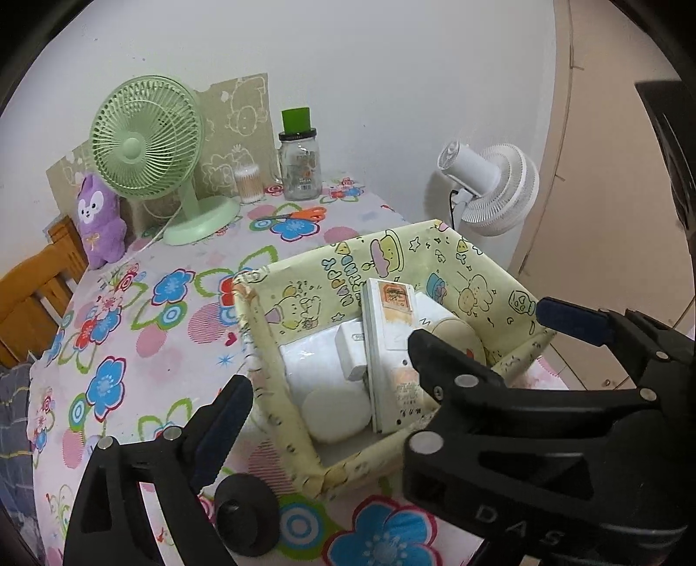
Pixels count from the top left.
Looking through the camera, the spot at pixel (153, 396) is about 21 centimetres away.
From the lens, the spot at pixel (254, 97) is about 42 centimetres away.
The estimated distance from the spot at pixel (153, 396) to the spot at pixel (284, 79) is 62 centimetres.
